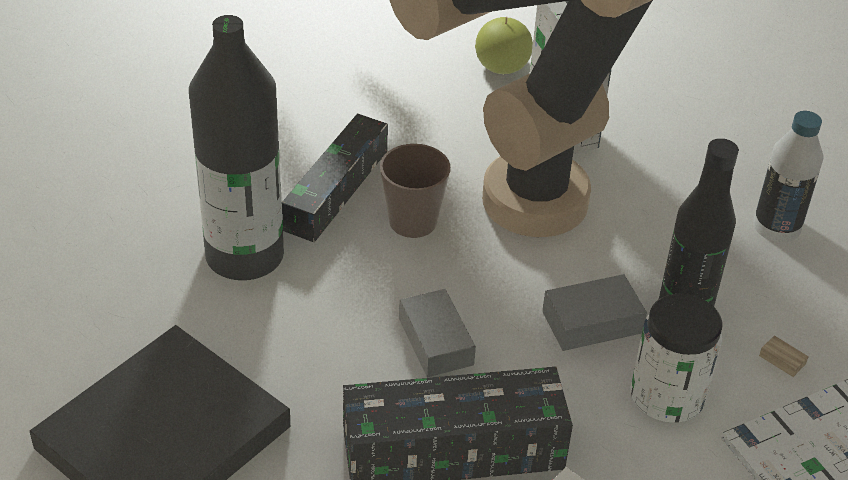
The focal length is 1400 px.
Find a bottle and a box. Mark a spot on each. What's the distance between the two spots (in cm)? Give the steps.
Bottle: pixel (703, 229), depth ≈ 141.9 cm
Box: pixel (163, 418), depth ≈ 136.7 cm
Difference in the image plane ≈ 56.7 cm
Depth difference = 141.9 - 136.7 = 5.2 cm
Straight-line distance = √(difference in the image plane² + depth difference²) = √(56.7² + 5.2²) = 56.9 cm
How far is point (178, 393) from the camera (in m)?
1.390
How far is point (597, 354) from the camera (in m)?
1.487
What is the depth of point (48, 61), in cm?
181.7
